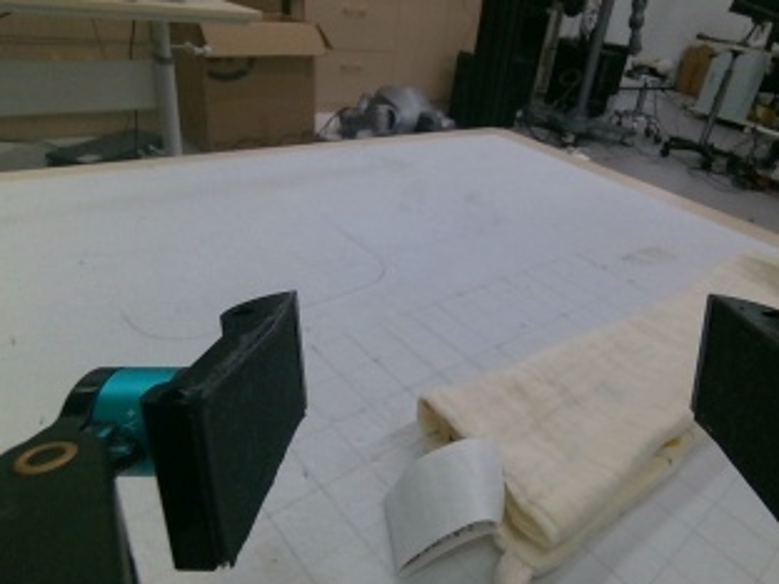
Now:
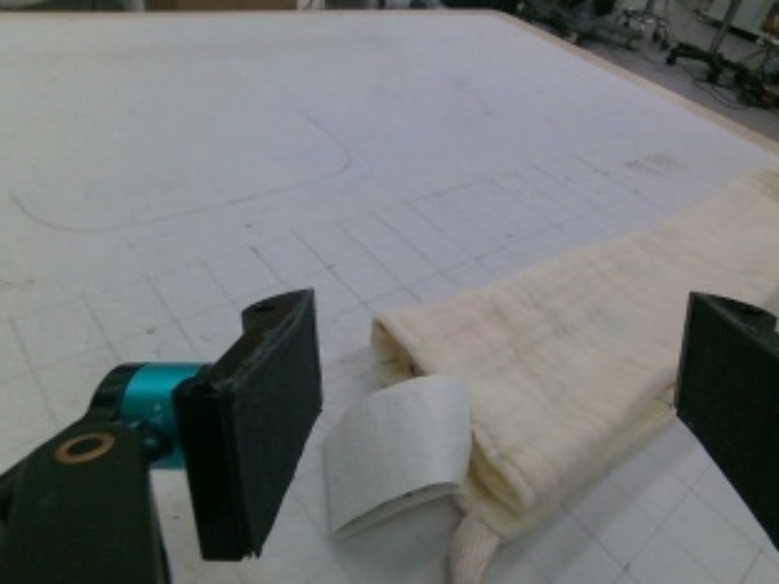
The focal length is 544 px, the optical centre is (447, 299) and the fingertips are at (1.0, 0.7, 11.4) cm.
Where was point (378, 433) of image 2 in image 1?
[430, 485]
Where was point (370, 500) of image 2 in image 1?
[427, 539]
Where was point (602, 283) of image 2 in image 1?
[604, 361]
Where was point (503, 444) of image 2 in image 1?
[530, 492]
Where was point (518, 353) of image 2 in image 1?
[537, 421]
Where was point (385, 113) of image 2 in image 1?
[410, 227]
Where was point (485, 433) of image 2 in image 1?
[515, 483]
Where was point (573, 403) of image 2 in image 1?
[585, 459]
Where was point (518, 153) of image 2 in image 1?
[526, 254]
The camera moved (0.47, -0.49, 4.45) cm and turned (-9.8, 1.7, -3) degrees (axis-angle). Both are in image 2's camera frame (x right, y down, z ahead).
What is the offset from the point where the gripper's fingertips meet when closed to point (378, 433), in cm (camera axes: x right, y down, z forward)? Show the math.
In image 1: (430, 485)
Lens distortion: small
Corrected for the turn = (430, 485) rotated by (9.8, -1.7, 3) degrees = (408, 385)
Disparity in y = 385 − 433 = -48 px
Pixels from centre = 385 − 299 = 86 px
Depth = (focal length × move down − pixels from centre × move ahead) ÷ disparity = (544 × (-0.49) − 86 × 4.45) ÷ (-48) = (-266.56 − 382.7) ÷ (-48) = -649.26 ÷ (-48) = 13.5 cm
Right of the camera = (x − centre x) × depth ÷ focal length = (378 − 447) × 13.5 ÷ 544 = -1.7 cm
Down from the camera = (y − centre y) × depth ÷ focal length = (433 − 299) × 13.5 ÷ 544 = 3.3 cm
From the fingertips = (right, down, depth) − fingertips = (-1.7, 3.3, 13.5) − (1.0, 0.7, 11.4) = (-2.7, 2.6, 2.1) cm
If I closed now, would that point be between the fingertips? no
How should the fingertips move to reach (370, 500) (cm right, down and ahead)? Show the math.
In image 1: (427, 539)
Lens distortion: small
Corrected for the turn = (427, 539) rotated by (9.8, -1.7, 3) degrees = (403, 433)
Disparity in y = 433 − 500 = -67 px
Pixels from centre = 433 − 299 = 134 px
Depth = (focal length × move down − pixels from centre × move ahead) ÷ disparity = (544 × (-0.49) − 134 × 4.45) ÷ (-67) = (-266.56 − 596.3) ÷ (-67) = -862.86 ÷ (-67) = 12.9 cm
Right of the camera = (x − centre x) × depth ÷ focal length = (370 − 447) × 12.9 ÷ 544 = -1.8 cm
Down from the camera = (y − centre y) × depth ÷ focal length = (500 − 299) × 12.9 ÷ 544 = 4.8 cm
From the fingertips = (right, down, depth) − fingertips = (-1.8, 4.8, 12.9) − (1.0, 0.7, 11.4) = (-2.8, 4.1, 1.5) cm
If I closed now, would that point be between the fingertips? no
